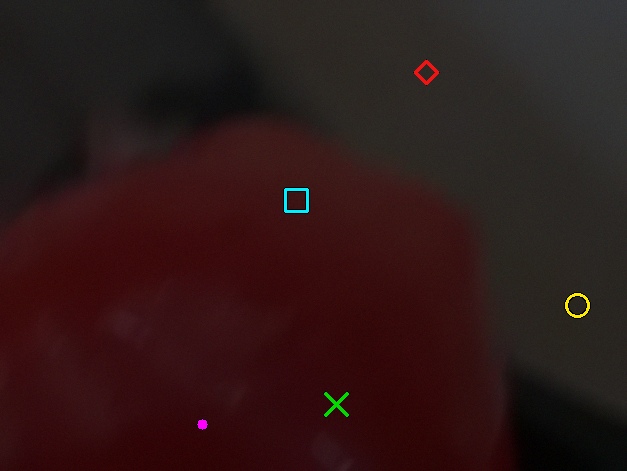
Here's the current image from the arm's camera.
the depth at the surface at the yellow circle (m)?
The depth of the surface at the yellow circle is 0.195 m.
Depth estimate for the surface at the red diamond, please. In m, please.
The distance between the lens and the surface at the red diamond is 0.199 m.
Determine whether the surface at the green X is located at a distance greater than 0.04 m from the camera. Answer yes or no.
Yes.
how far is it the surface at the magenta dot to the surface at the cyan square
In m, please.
The Euclidean distance from the surface at the magenta dot to the surface at the cyan square measures 0.022 m.
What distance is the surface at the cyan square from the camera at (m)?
Measured from the camera, the surface at the cyan square is 0.079 m away.
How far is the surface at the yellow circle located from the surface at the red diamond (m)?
The estimated distance from the surface at the red diamond to the surface at the yellow circle is 0.054 m.
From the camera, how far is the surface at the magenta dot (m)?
By my estimate, the surface at the magenta dot is 0.067 m from the camera.
